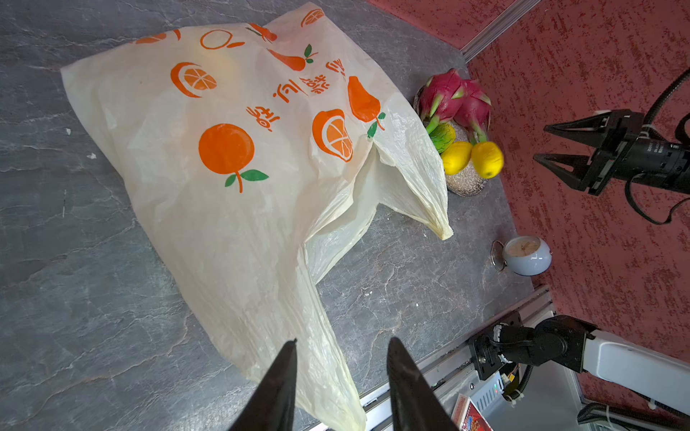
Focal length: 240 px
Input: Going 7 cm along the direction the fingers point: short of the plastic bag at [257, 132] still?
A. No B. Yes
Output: B
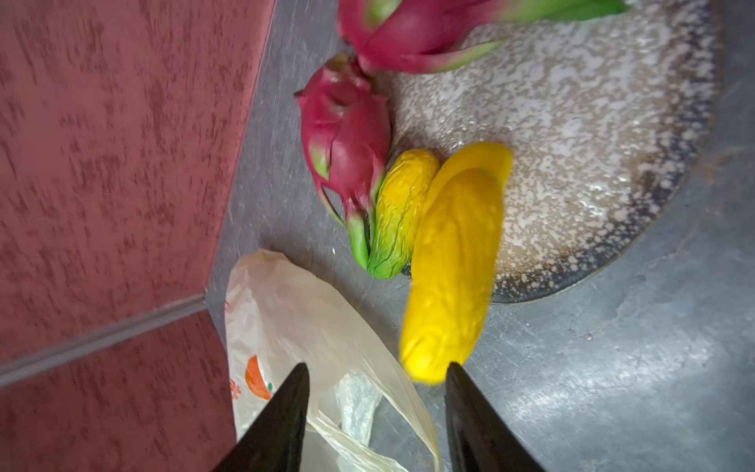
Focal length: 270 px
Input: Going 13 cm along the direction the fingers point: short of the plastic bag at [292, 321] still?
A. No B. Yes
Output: B
